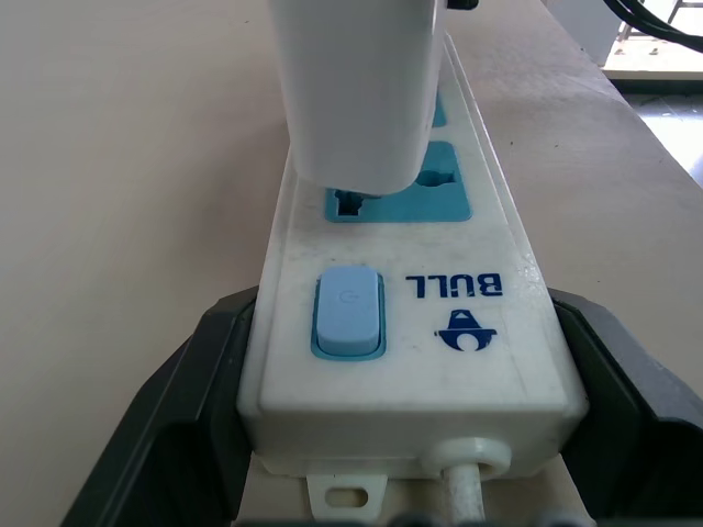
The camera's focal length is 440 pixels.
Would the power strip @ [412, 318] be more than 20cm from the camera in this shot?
no
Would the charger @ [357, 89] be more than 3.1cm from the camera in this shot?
yes
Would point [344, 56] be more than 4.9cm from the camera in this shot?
yes
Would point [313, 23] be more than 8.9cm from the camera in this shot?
no
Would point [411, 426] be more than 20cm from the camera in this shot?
no
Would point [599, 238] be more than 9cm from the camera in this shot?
yes
